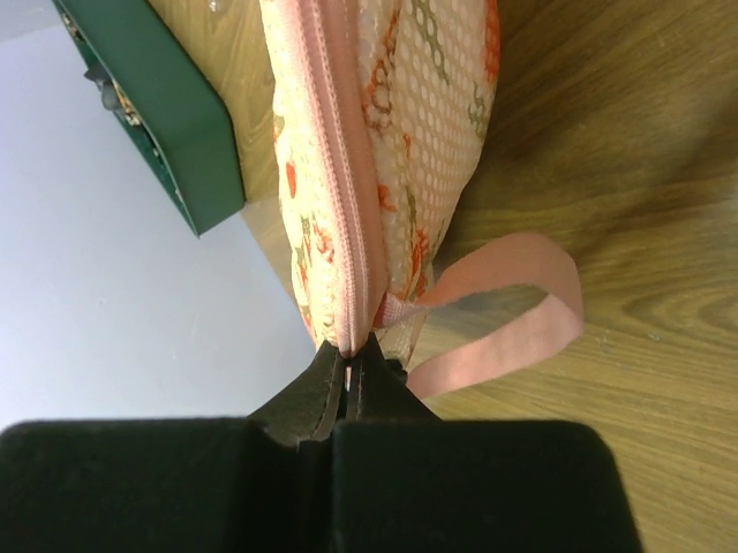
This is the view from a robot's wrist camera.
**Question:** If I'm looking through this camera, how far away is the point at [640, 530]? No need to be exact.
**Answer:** 10 inches

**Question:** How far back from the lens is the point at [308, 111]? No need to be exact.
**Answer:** 4 inches

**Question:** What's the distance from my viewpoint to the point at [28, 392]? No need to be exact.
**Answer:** 26 inches

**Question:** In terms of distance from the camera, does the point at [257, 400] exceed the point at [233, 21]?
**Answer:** yes

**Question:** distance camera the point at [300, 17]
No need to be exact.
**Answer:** 3 inches

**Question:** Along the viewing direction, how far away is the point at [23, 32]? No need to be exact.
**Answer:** 26 inches

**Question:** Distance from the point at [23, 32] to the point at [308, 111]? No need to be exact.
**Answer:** 32 inches

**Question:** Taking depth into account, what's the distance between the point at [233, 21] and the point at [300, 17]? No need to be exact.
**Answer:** 13 inches

